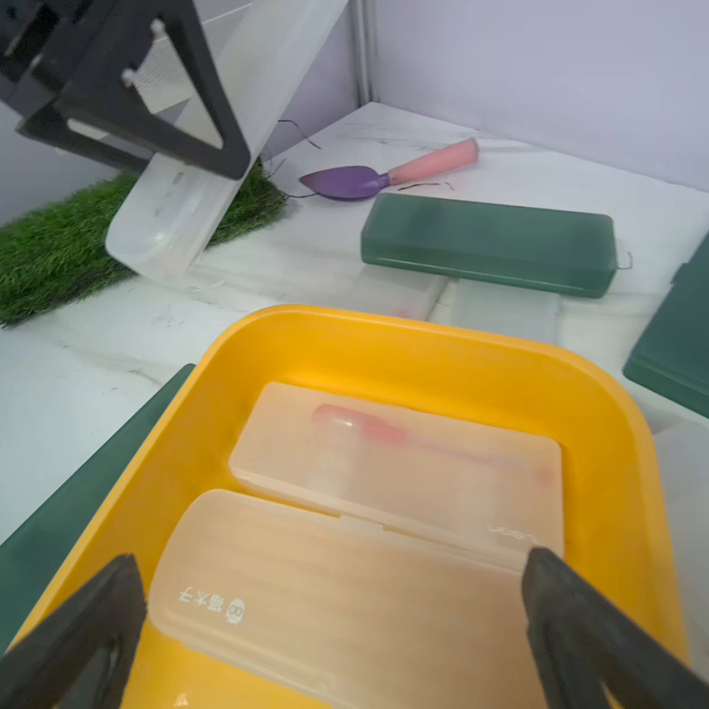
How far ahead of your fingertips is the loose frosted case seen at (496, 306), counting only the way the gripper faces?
24.4 centimeters
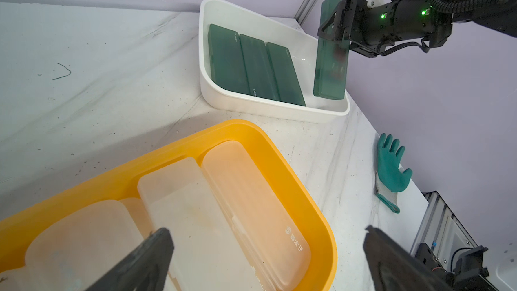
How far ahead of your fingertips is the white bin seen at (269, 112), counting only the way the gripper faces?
30.7 centimeters
